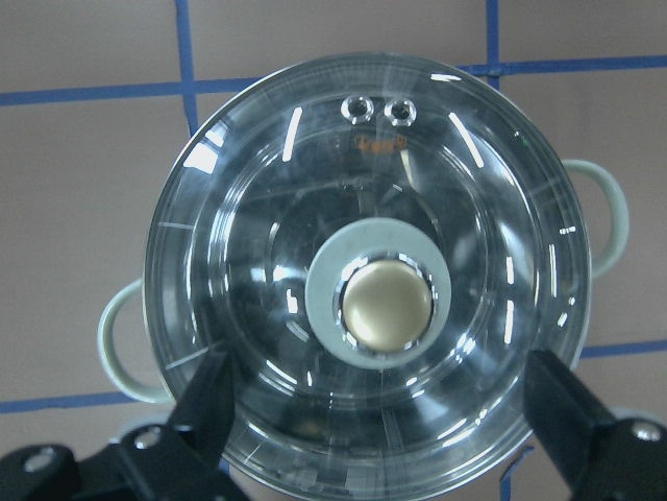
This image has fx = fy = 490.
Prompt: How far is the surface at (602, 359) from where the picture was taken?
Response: 42.1cm

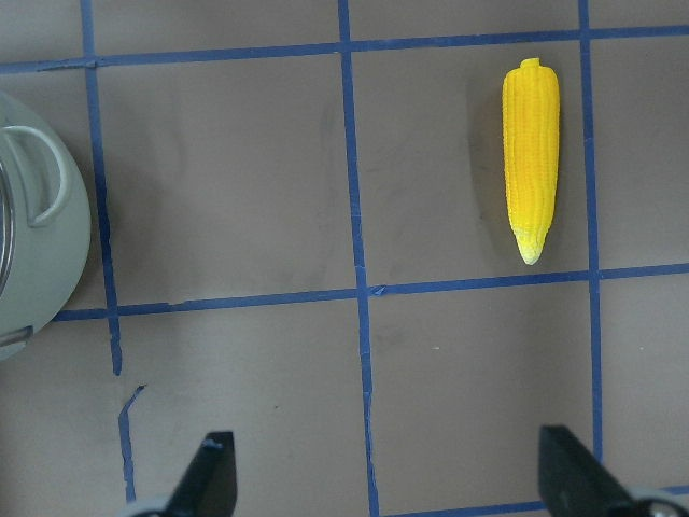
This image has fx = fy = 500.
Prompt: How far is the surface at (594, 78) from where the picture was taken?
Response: 48.9cm

